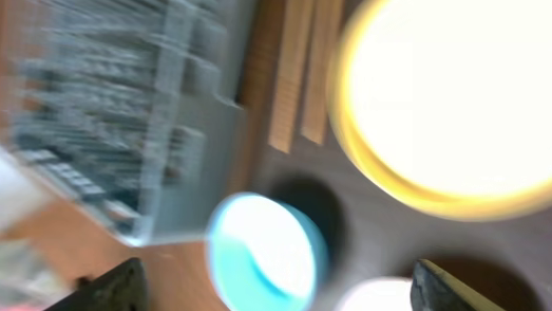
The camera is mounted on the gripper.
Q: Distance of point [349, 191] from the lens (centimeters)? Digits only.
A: 31.6
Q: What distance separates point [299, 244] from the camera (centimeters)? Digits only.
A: 34.1
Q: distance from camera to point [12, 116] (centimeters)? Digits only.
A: 63.4
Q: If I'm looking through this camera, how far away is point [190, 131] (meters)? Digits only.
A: 0.361
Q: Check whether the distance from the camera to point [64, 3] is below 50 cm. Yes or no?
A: No
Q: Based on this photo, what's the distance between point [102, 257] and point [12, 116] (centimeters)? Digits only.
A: 31.7
